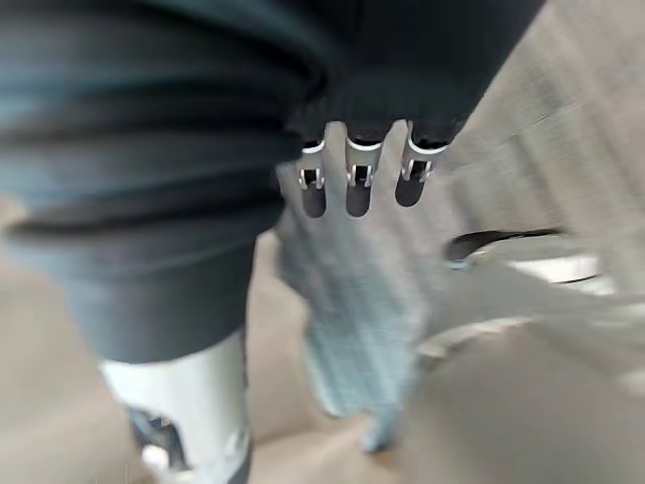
### Q: distance between pixel (637, 425) and pixel (605, 319) in cm? Number only.
6.8

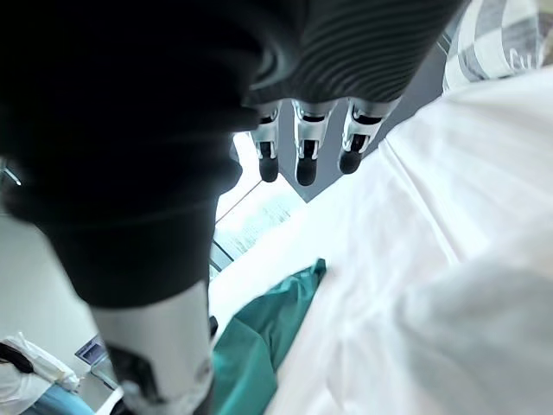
### Q: distance between pixel (286, 384) and pixel (516, 100) in cm? Number only.
50.8

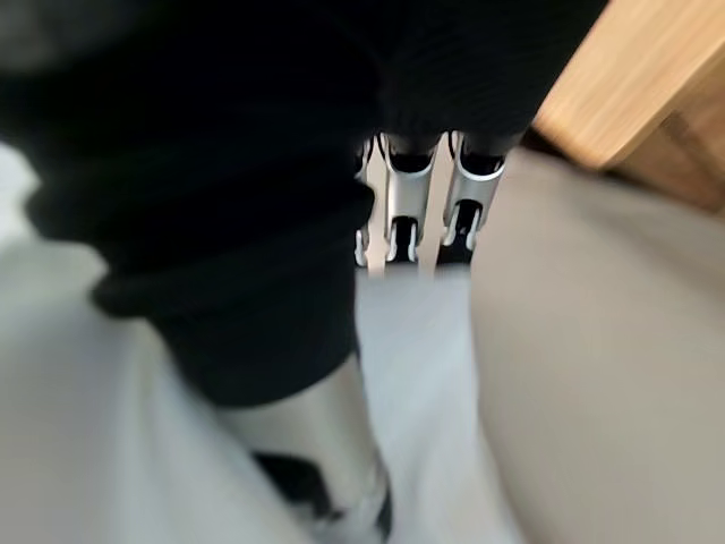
### Q: distance between pixel (40, 484) and pixel (444, 458) in cm? Number only.
15.8

